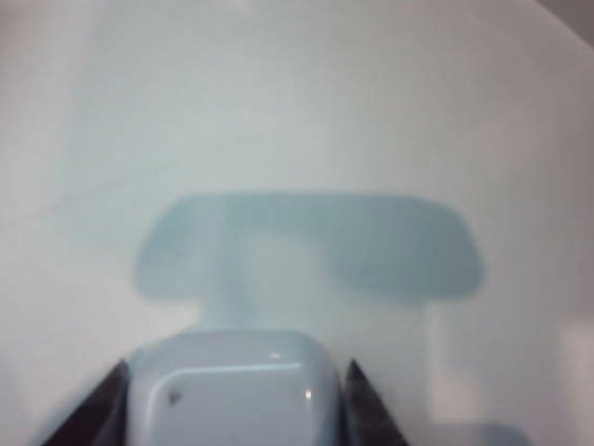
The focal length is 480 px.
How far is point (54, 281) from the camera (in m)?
0.11
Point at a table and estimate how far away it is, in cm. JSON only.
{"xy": [286, 96], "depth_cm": 13.4}
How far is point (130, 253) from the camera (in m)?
0.12
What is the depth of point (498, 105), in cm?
13.7
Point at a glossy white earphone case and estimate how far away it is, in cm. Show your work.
Pixel: (236, 393)
Edge pixels: (127, 387), (339, 387)
Span in the image = 339 - 127 = 212 px
Actual span ~ 4.2 cm
Depth = focal length * actual span / span in the image = 480 * 4.2 / 212 = 9.5 cm
